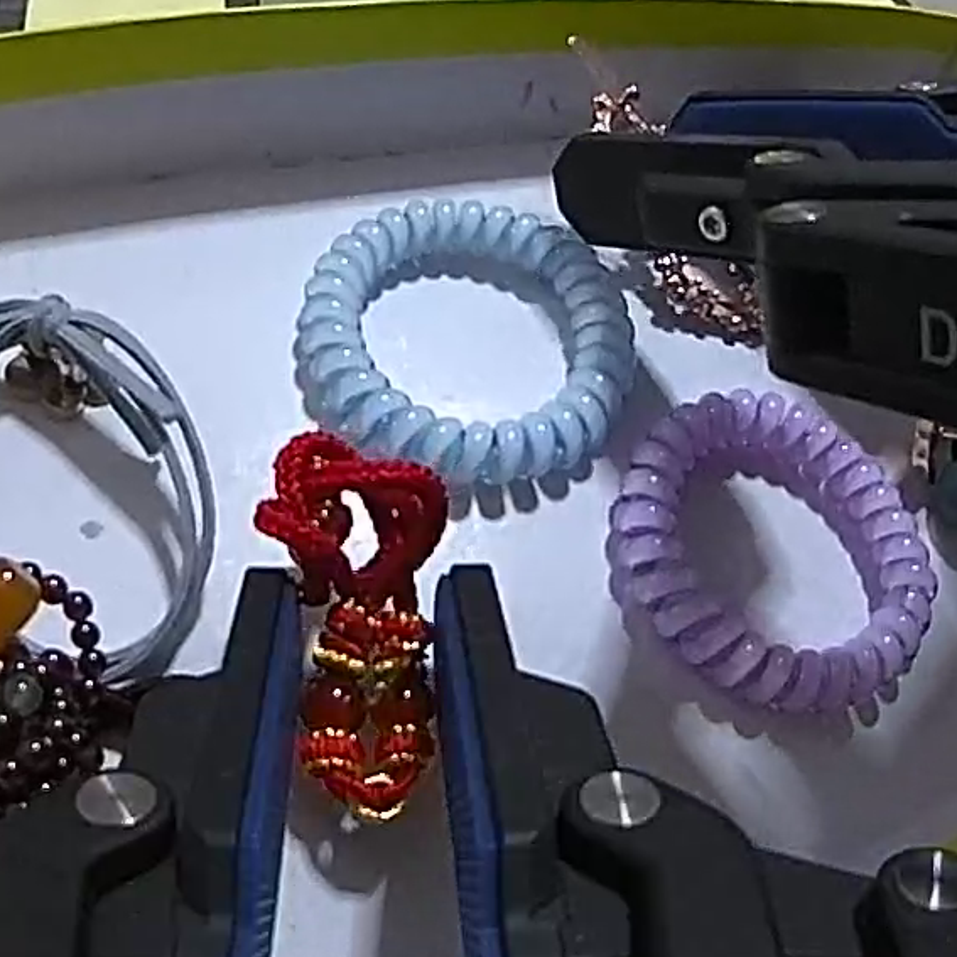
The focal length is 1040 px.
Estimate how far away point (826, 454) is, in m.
0.154
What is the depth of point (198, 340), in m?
0.159
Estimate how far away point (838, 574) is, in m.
0.147
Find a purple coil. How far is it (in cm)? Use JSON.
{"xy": [756, 431], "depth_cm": 15.6}
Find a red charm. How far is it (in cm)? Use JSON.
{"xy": [372, 697], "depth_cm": 11.9}
